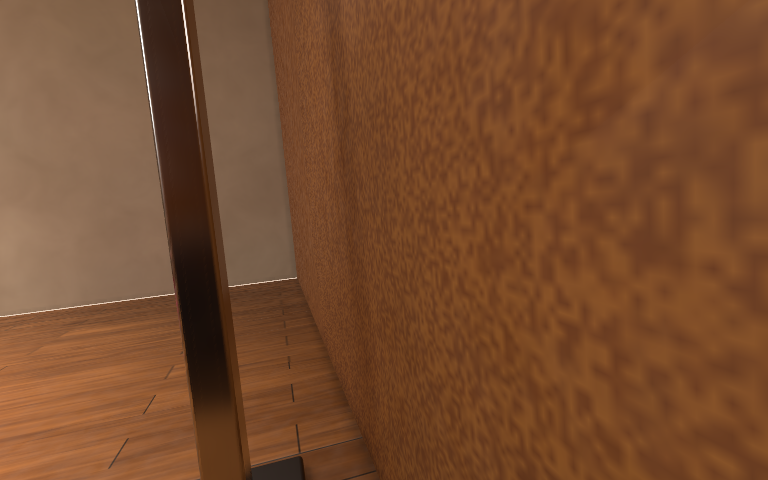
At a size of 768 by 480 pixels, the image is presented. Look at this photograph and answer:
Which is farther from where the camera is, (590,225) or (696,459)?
(590,225)

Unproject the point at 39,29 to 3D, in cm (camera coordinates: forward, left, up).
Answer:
(270.9, 245.3, 149.9)

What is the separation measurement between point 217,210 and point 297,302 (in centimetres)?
183.3

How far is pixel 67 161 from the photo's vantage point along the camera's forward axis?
280.8 centimetres

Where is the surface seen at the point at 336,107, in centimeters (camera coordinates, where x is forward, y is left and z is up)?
(82.7, 10.3, 28.8)

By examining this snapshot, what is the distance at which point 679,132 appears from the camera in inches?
6.04

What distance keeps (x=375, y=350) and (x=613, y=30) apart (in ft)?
2.075

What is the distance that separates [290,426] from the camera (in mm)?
1034

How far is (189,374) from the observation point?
61.2 centimetres

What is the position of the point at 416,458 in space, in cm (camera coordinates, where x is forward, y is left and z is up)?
(54.1, -4.6, -31.1)

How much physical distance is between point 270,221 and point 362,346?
261.0 centimetres

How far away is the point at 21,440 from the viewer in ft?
3.532

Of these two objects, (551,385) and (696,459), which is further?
(551,385)

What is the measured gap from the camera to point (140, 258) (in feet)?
9.796

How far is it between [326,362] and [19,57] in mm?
3190

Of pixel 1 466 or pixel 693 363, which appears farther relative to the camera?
pixel 1 466

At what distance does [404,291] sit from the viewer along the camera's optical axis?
1.682ft

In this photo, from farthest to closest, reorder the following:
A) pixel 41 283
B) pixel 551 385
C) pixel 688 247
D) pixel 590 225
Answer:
1. pixel 41 283
2. pixel 551 385
3. pixel 590 225
4. pixel 688 247

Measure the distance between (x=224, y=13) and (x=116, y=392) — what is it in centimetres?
291.6

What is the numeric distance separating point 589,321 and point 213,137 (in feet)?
10.982

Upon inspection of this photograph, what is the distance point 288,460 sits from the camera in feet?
2.804

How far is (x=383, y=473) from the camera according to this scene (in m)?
0.765

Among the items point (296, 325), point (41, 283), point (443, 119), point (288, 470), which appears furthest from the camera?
point (41, 283)
